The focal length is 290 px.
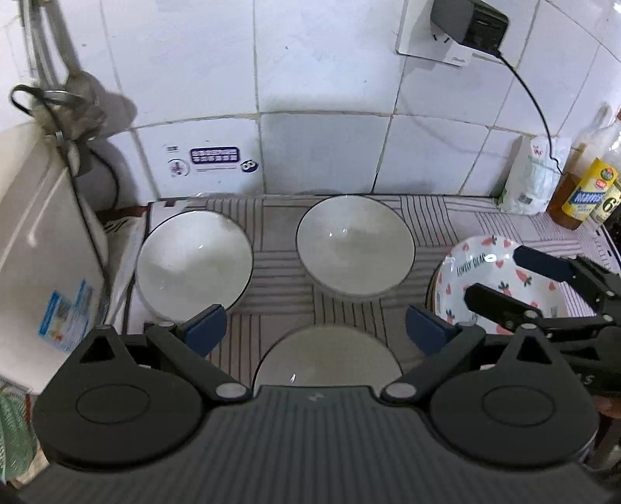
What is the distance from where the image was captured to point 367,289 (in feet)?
0.84

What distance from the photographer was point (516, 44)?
0.689 feet

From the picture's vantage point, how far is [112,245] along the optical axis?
32.0cm

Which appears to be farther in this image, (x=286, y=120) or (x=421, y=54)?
(x=286, y=120)

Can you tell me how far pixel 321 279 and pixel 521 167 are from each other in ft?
1.12

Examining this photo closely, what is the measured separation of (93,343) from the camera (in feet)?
0.23

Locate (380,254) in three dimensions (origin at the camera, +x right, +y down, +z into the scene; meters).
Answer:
(0.073, 0.013, 0.310)

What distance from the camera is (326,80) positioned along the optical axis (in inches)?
10.33

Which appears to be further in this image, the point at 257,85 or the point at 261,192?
the point at 261,192

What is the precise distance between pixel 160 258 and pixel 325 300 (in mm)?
179

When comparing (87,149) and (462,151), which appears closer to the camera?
(87,149)

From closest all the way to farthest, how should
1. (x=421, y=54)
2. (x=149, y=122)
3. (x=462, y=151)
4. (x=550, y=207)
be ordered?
(x=421, y=54) < (x=149, y=122) < (x=462, y=151) < (x=550, y=207)

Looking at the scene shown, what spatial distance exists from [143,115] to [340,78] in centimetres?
21.7

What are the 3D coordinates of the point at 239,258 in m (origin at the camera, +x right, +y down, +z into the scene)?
(-0.073, 0.016, 0.282)

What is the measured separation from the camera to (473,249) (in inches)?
11.88

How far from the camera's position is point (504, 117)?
0.30m

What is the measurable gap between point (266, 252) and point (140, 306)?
160 mm

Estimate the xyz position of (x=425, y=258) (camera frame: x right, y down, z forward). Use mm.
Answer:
(138, 21, 338)

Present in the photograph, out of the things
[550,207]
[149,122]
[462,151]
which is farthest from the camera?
[550,207]

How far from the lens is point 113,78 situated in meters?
0.21

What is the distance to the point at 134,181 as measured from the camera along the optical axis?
33.2 cm

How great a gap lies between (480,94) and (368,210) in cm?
20.4

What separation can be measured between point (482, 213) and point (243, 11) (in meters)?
0.41
